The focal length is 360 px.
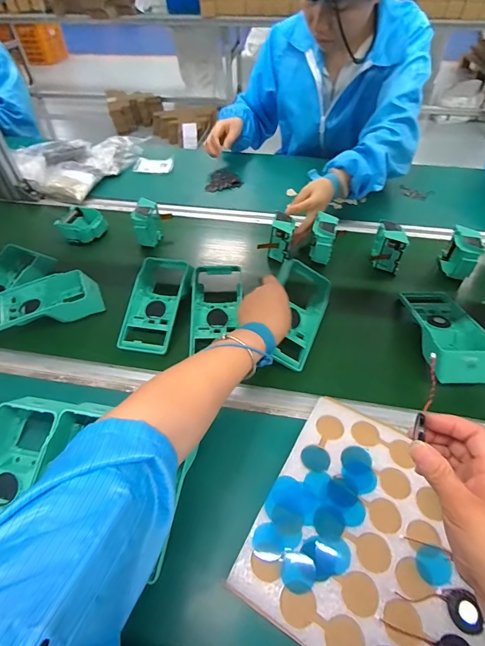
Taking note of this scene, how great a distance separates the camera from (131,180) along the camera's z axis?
0.937m

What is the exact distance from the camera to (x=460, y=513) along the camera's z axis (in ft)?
0.862

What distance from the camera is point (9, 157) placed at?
82.2cm

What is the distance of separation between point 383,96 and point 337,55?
5.98 inches

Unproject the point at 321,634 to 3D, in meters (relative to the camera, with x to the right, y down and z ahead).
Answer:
(0.072, 0.287, 0.331)

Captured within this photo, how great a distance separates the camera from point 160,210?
0.730m

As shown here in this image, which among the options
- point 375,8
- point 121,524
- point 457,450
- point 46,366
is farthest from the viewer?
point 375,8

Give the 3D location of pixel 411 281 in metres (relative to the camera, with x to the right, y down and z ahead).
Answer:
(0.315, -0.078, 0.669)

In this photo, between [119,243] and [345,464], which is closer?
[345,464]

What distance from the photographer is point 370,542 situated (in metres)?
0.373

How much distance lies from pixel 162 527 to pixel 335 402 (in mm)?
273

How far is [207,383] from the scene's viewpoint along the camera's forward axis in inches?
14.02

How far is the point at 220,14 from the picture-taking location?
2241mm

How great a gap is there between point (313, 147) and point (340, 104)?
12.4 centimetres

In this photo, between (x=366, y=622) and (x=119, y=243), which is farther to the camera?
(x=119, y=243)

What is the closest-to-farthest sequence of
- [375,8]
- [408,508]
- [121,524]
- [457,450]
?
[121,524] → [457,450] → [408,508] → [375,8]

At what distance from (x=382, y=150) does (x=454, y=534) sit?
0.699 meters

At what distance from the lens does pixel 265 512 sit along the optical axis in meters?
0.398

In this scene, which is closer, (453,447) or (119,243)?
(453,447)

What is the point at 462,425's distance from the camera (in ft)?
0.995

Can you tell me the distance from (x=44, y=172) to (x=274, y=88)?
24.59 inches

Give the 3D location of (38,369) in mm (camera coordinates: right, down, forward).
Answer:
(-315, 72, 554)

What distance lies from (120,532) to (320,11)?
0.914 metres
